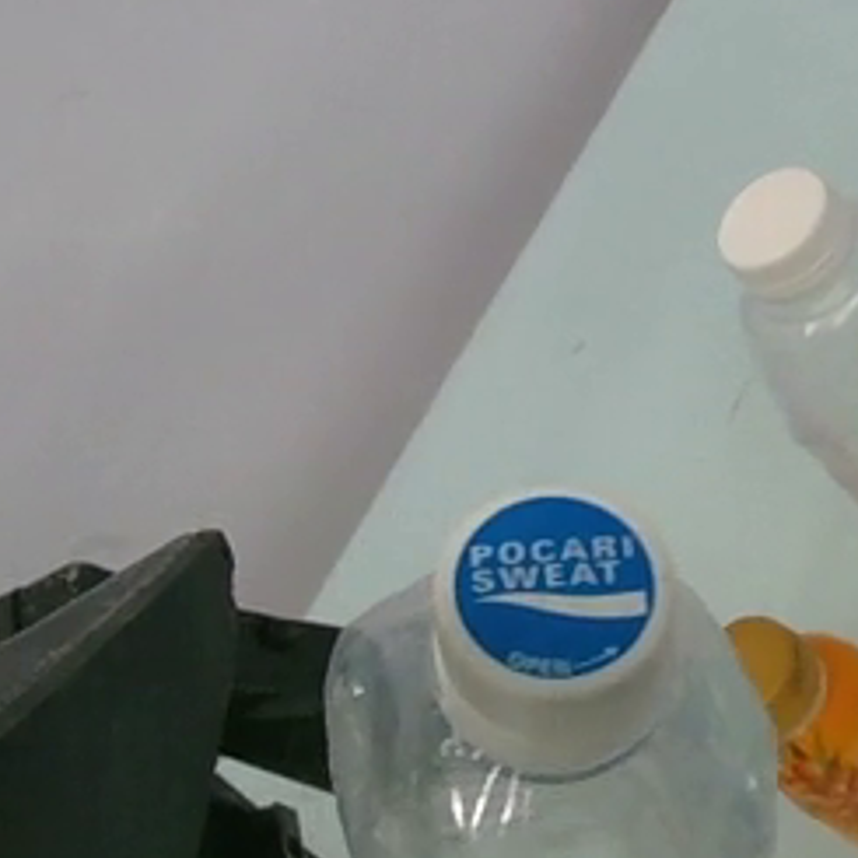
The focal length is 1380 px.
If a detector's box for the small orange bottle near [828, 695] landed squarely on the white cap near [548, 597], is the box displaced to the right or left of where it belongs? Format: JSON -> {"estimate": "left"}
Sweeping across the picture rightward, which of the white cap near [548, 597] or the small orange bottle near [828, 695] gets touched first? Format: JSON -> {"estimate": "the white cap"}
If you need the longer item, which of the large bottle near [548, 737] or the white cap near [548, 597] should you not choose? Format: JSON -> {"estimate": "the white cap"}
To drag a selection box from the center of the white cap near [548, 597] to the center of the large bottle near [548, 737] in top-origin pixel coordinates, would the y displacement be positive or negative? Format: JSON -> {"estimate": "positive"}
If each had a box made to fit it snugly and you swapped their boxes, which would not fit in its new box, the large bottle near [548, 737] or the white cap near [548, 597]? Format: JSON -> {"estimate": "the large bottle"}
